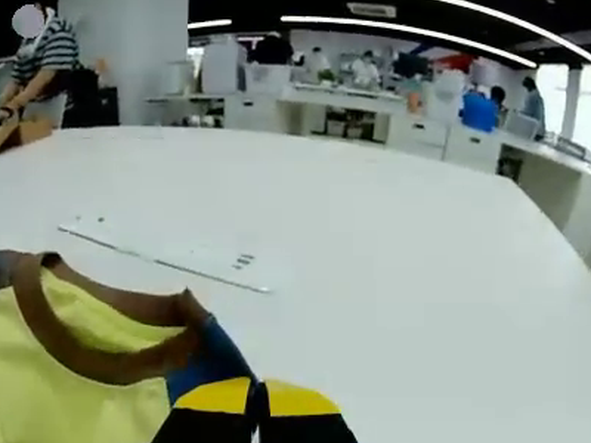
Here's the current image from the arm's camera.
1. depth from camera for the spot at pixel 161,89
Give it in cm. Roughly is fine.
227 cm
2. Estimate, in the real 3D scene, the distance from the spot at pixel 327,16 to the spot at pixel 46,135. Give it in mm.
5914 mm
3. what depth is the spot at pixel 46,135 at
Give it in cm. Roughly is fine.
89 cm
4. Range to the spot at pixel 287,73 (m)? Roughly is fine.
2.12 m
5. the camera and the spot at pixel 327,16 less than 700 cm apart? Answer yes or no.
yes
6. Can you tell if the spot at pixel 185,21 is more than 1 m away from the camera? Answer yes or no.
yes
